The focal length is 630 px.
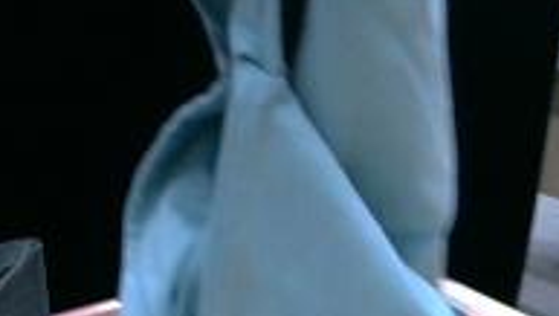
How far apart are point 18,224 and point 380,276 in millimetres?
855

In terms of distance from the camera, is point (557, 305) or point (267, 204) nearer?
point (267, 204)

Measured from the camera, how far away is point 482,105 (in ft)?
4.219

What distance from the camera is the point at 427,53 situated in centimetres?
19.5

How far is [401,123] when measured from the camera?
19.8 cm

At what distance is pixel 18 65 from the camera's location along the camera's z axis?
2.929ft

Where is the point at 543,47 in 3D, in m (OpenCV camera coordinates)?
(0.535, -0.221, 1.300)

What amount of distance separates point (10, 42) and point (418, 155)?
0.811 meters

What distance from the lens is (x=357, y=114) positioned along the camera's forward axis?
19.9 centimetres

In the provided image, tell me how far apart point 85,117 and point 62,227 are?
17.6cm

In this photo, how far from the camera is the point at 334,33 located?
0.194 metres

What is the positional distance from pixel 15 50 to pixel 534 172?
3.529 ft

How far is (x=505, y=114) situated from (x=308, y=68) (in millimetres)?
1207

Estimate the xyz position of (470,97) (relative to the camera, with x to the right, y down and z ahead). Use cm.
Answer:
(38.1, -11.9, 127.1)

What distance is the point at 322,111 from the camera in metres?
0.201

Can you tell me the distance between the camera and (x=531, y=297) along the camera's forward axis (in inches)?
75.47

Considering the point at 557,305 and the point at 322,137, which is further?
the point at 557,305

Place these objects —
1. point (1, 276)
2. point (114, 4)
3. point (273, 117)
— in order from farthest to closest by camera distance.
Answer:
point (114, 4) → point (273, 117) → point (1, 276)

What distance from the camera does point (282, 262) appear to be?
0.663 ft

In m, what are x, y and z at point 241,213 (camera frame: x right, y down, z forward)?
(-0.012, 0.018, 0.202)

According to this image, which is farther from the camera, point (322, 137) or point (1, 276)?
point (322, 137)

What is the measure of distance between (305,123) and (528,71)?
1228 mm

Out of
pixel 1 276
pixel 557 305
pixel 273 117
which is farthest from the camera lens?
pixel 557 305
